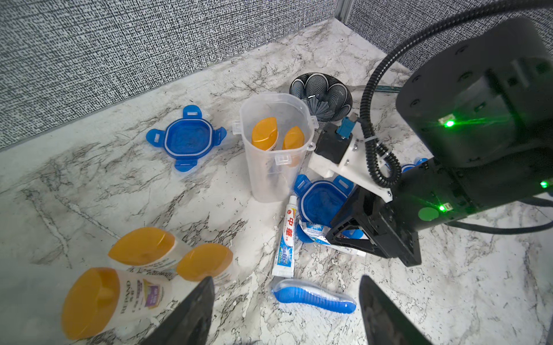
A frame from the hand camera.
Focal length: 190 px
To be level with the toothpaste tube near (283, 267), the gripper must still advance 11 centimeters.
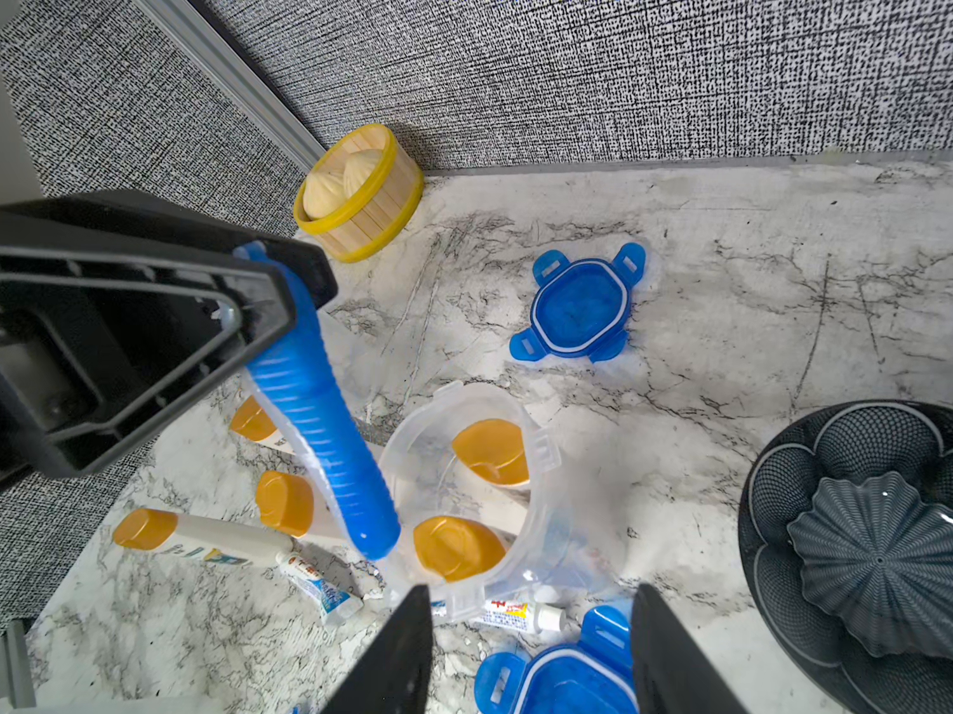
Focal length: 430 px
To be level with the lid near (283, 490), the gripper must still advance 13 centimeters.
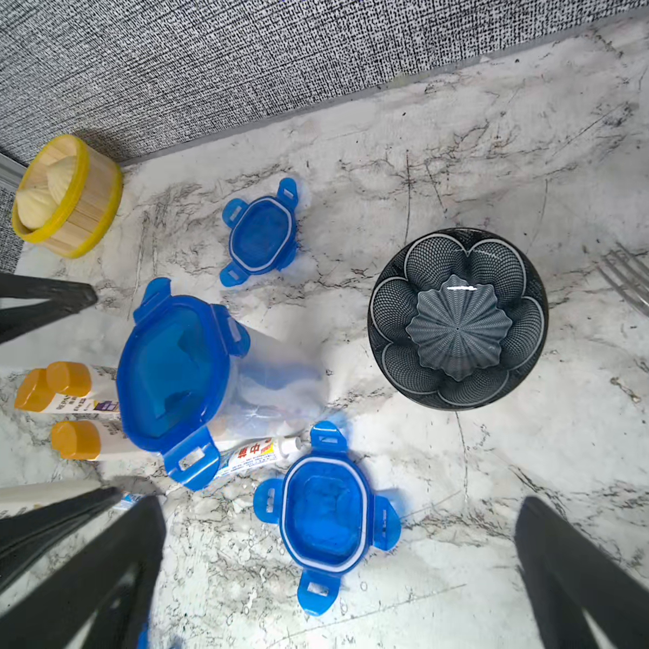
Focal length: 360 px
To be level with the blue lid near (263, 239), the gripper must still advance 34 centimeters.
